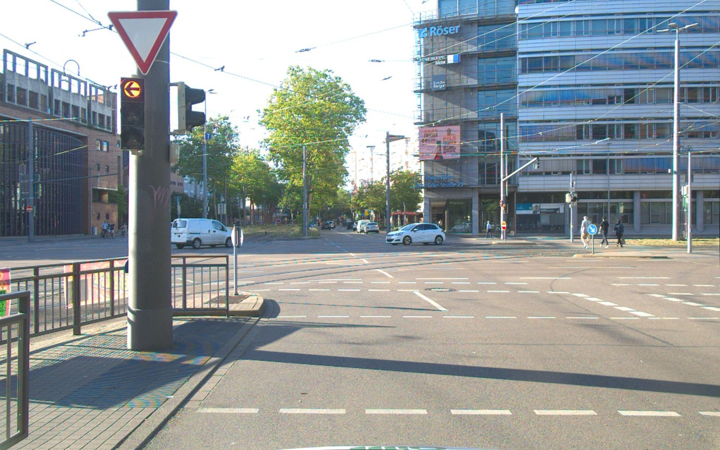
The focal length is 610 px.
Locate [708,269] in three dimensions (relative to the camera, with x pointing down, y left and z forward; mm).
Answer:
(1498, -11293, 19959)

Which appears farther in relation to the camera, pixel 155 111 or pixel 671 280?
pixel 671 280

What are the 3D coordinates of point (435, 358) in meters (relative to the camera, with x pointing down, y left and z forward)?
(1.51, -0.80, 6.98)

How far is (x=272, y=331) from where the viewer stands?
8.70 metres

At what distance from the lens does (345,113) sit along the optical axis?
216 ft

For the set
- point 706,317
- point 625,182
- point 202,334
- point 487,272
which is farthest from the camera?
point 625,182

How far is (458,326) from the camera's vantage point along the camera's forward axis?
9212 millimetres

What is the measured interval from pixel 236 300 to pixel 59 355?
14.2ft

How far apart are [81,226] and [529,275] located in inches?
2909

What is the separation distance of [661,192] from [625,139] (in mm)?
6413

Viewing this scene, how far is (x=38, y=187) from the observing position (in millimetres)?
59954

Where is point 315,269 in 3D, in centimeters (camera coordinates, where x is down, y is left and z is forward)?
(158, 174, 2096)

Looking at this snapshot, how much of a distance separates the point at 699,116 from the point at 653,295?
176 feet

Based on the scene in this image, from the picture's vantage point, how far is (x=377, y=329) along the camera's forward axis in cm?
882

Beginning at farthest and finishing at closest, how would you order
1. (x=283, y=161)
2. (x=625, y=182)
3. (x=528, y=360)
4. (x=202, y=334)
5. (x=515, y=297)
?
(x=283, y=161) > (x=625, y=182) > (x=515, y=297) > (x=202, y=334) > (x=528, y=360)

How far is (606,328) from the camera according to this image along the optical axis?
29.6 ft

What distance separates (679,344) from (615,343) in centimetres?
94

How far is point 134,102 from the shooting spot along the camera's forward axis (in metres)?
7.07

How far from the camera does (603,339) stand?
8209 mm

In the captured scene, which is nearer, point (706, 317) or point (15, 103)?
point (706, 317)

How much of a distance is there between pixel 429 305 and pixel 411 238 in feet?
98.4

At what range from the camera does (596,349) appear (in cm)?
755
